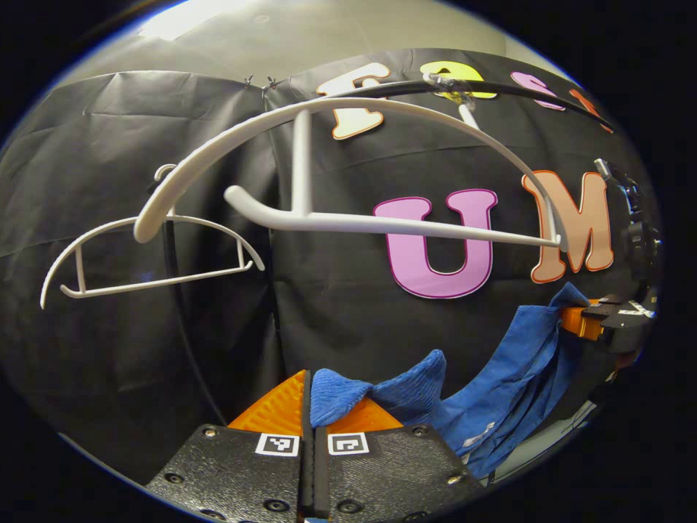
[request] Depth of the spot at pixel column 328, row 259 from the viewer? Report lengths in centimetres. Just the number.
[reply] 61.2
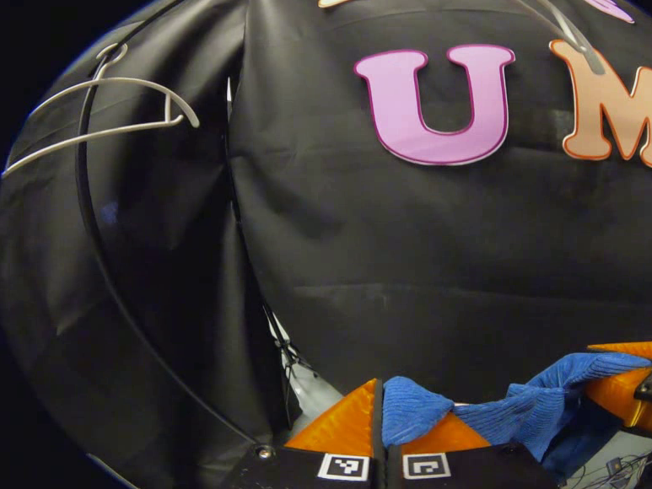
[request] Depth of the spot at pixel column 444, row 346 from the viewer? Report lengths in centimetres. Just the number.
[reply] 47.9
